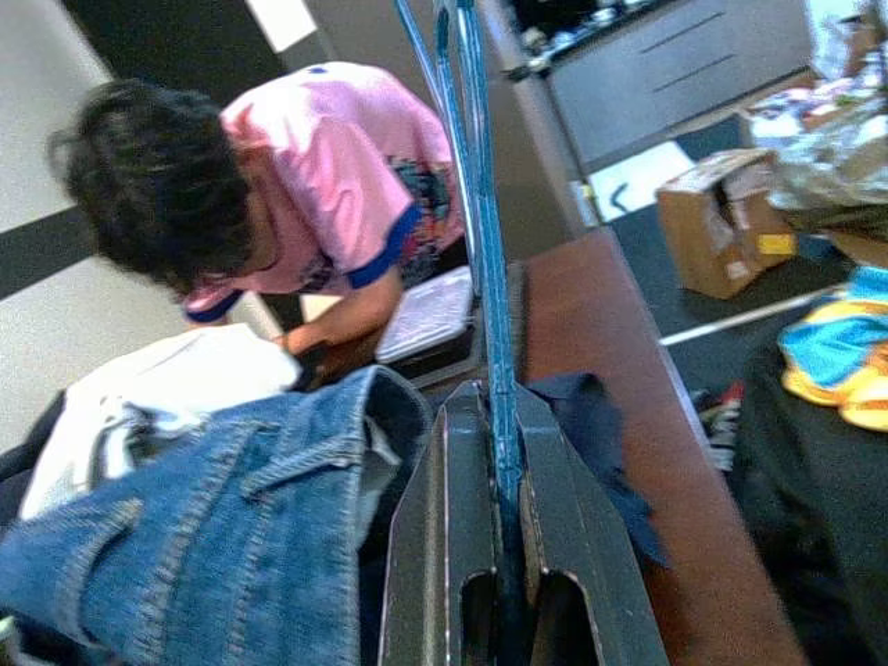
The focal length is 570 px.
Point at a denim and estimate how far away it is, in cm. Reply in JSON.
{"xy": [214, 555], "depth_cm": 19.1}
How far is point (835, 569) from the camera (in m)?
0.369
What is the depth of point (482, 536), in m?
0.069
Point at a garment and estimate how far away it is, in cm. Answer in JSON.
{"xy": [343, 156], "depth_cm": 72.2}
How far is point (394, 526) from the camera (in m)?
0.074
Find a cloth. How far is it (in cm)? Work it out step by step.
Position in the image: (189, 375)
Edge pixels: (39, 458), (265, 341)
Span in pixels = √((265 − 39)² + (458 − 341)²) = 254 px
Physical span ≈ 19.1 cm
Depth = focal length × physical span / span in pixels = 570 × 19.1 / 254 = 42.9 cm
